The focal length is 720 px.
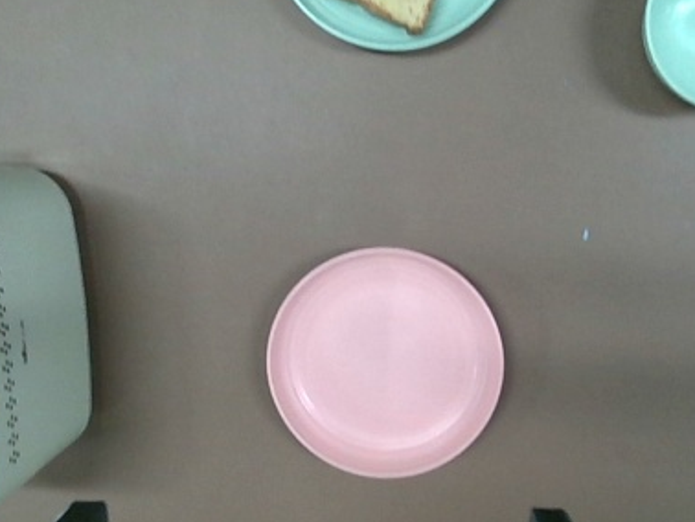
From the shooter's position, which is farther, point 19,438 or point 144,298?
point 144,298

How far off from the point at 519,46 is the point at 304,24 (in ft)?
0.572

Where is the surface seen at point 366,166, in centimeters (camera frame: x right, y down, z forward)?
(1.6, -7.8, 59.3)

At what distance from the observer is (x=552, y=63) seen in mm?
570

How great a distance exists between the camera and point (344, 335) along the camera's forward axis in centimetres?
60.8

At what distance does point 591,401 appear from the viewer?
0.598 meters

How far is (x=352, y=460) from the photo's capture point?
0.608 m

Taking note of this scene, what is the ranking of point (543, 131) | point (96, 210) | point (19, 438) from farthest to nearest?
point (96, 210) > point (543, 131) > point (19, 438)

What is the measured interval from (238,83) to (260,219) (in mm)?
113

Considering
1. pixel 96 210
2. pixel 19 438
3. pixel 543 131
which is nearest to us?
pixel 19 438

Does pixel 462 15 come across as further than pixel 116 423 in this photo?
No

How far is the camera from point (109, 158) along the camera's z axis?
0.609 m

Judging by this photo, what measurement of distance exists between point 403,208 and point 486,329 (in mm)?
122

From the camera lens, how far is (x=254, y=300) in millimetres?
614

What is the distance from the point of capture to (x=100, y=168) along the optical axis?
61.1 cm

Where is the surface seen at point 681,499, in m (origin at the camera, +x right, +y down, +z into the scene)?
(0.288, 0.205, 0.599)

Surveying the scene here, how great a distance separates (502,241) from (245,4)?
28.6 centimetres

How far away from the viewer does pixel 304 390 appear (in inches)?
24.15

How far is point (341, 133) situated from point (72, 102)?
22.8 cm

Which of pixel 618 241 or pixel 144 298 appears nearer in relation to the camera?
pixel 618 241

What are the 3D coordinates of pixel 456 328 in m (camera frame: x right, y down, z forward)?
(0.092, 0.057, 0.599)

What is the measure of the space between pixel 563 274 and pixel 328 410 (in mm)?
231

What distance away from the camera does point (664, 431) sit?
594 millimetres
